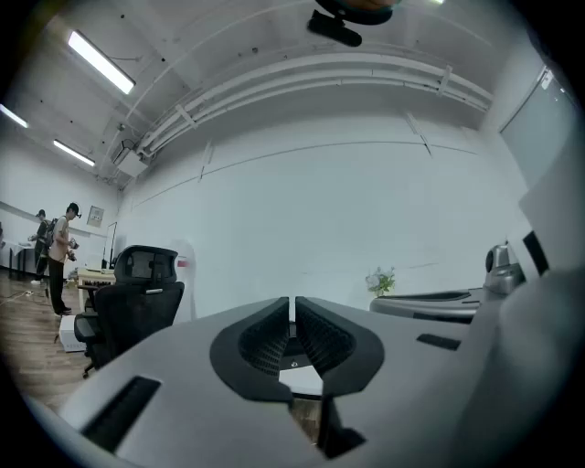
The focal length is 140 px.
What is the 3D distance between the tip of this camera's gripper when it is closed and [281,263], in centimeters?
82.3

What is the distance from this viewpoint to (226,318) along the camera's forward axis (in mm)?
72

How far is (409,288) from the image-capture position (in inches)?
26.25

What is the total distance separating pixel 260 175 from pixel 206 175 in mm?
725

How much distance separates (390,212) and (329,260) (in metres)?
0.52

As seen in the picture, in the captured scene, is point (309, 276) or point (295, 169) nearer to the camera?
point (309, 276)

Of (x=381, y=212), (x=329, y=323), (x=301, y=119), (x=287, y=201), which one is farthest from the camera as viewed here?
(x=301, y=119)

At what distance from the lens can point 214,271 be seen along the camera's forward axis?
1.04 metres

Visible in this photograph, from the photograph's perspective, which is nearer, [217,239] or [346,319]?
[346,319]

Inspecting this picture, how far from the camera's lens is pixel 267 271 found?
0.92 m

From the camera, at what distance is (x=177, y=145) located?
1741 mm

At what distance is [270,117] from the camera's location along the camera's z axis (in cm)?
128.5

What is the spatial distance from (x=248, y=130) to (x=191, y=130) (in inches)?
54.29

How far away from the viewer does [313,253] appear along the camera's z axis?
0.87m

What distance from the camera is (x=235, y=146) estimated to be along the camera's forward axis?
1.30 m

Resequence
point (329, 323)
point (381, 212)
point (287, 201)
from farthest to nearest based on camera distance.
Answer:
point (287, 201), point (381, 212), point (329, 323)

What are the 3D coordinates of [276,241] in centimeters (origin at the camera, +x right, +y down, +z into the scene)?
(-10.5, 7.0, 95.4)

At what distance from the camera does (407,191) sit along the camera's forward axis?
0.79 metres

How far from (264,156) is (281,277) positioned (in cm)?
104.8

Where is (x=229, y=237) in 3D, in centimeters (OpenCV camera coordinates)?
(-50.2, 4.4, 106.6)

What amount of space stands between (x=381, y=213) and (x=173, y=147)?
10.541 ft

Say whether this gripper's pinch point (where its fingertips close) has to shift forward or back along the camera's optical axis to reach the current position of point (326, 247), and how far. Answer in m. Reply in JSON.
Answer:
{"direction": "forward", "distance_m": 0.750}

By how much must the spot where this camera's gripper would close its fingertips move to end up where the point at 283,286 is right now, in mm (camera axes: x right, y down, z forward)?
(-59, 309, 764)

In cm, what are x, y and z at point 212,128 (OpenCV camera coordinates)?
(-112.6, -147.7, 153.2)

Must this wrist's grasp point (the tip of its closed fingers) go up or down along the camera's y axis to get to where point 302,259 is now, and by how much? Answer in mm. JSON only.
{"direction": "down", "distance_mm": 125}

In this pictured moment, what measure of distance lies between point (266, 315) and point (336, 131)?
1414 mm

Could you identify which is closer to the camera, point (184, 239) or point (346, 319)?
point (346, 319)
